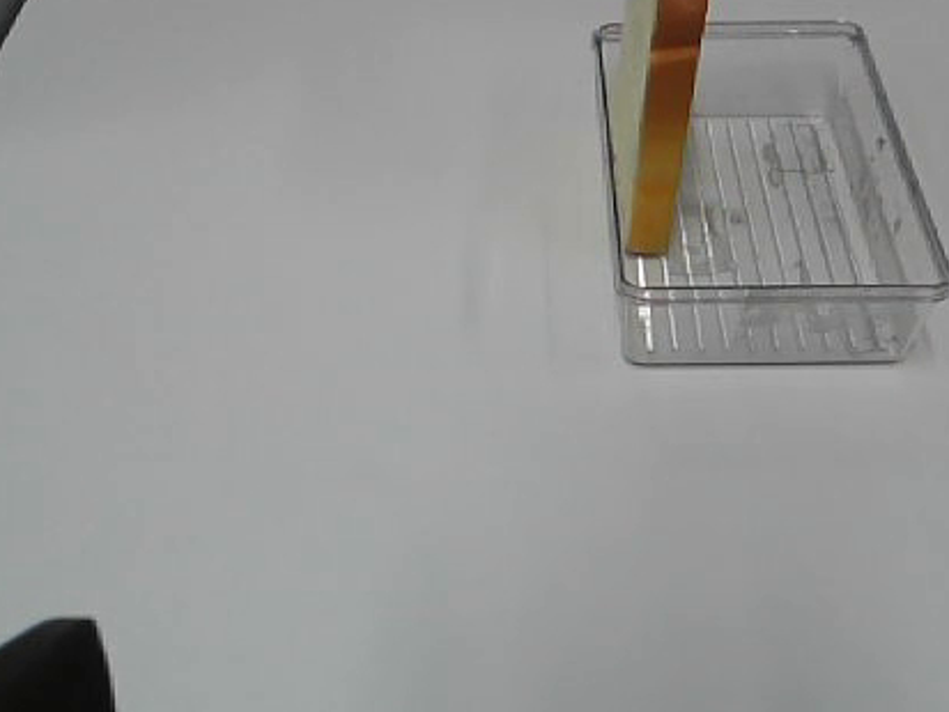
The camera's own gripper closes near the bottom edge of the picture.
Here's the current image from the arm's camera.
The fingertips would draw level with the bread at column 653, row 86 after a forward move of 37.1 cm.
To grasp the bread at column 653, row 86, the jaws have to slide right.
